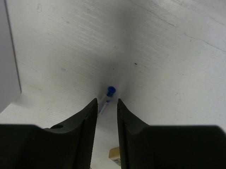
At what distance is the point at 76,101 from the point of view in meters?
0.158

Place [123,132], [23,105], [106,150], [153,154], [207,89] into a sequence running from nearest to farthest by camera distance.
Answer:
[153,154]
[123,132]
[207,89]
[23,105]
[106,150]

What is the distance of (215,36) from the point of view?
0.334 feet

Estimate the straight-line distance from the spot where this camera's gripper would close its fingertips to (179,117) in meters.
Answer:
0.081

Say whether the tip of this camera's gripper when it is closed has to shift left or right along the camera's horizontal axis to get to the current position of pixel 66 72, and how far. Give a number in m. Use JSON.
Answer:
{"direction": "left", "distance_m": 0.041}

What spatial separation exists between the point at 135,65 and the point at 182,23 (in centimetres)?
4.7

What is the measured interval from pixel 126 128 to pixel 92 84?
0.077m

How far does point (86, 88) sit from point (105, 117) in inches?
1.85

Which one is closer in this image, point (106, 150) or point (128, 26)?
point (128, 26)

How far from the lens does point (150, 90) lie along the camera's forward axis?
136 mm

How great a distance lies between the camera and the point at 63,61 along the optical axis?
0.429 feet

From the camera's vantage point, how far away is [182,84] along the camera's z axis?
128mm

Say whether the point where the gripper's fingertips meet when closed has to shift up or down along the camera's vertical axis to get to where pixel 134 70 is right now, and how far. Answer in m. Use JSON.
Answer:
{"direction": "up", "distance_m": 0.031}

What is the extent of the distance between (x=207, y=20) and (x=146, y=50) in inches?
1.83

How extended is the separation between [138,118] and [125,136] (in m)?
0.039

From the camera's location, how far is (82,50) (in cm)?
12.2

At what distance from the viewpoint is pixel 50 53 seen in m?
0.127

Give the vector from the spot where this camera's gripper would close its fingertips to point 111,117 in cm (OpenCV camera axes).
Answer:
(0.5, 2.0, 1.6)

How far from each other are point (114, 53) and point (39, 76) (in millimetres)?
84

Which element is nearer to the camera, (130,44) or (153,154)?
(153,154)

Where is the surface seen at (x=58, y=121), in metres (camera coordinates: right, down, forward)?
(-0.073, 0.047, 0.184)

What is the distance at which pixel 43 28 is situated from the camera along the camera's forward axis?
115 mm

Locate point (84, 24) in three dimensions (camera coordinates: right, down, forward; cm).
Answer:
(-2.3, -4.9, 10.9)

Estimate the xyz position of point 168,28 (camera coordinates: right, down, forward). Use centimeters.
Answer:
(4.2, -4.4, 10.3)

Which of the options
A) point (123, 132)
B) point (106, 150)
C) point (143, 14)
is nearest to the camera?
point (123, 132)

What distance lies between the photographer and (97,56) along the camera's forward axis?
0.123 metres

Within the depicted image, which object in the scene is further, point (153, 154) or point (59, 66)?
point (59, 66)
